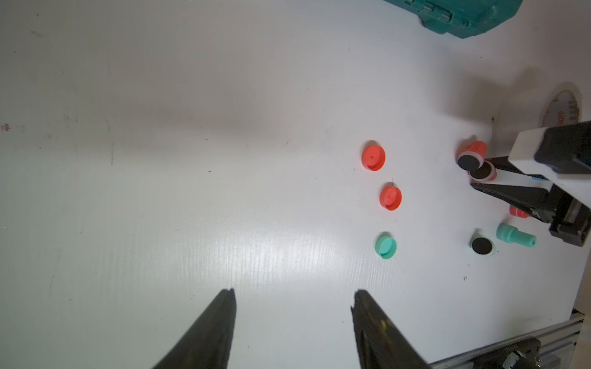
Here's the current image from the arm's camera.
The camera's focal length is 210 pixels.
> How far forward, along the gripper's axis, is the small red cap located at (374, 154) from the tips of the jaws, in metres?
0.157
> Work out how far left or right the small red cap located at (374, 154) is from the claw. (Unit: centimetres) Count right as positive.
8.9
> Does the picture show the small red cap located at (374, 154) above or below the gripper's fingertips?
above
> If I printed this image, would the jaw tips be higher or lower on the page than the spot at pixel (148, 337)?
higher
